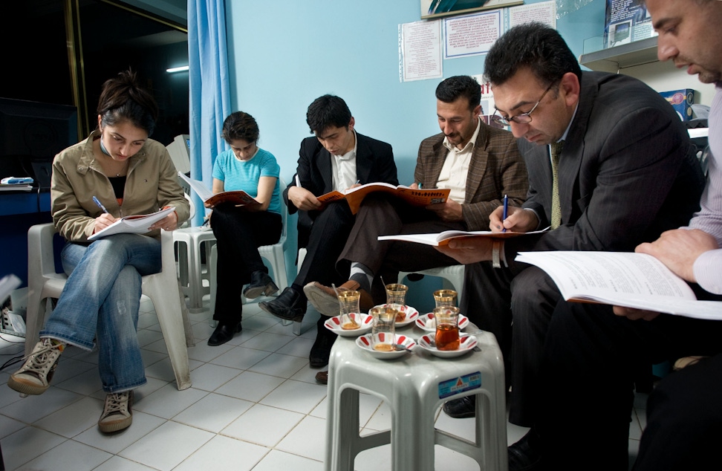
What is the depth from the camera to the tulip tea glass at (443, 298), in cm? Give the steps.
Edges: (433, 298), (457, 298)
Real size across the view ≈ 5.8 cm
Apparent size = 457 − 433 = 24 px
Focal length ≈ 450 px
Depth = focal length × real size ÷ apparent size = 450 × 5.8 ÷ 24 = 108.8 cm
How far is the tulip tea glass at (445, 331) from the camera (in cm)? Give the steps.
Edges: (446, 306), (447, 350)
Real size across the view ≈ 9.4 cm
Apparent size = √((447 − 446)² + (350 − 306)²) = 44 px
Depth = focal length × real size ÷ apparent size = 450 × 9.4 ÷ 44 = 96.1 cm
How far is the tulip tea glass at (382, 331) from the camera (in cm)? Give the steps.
Edges: (384, 304), (382, 351)
Real size across the view ≈ 10.7 cm
Apparent size = √((384 − 382)² + (351 − 304)²) = 47 px
Depth = focal length × real size ÷ apparent size = 450 × 10.7 ÷ 47 = 102.4 cm
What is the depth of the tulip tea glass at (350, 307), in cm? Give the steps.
Edges: (348, 289), (348, 330)
Real size across the view ≈ 10.7 cm
Apparent size = 330 − 289 = 41 px
Depth = focal length × real size ÷ apparent size = 450 × 10.7 ÷ 41 = 117.4 cm
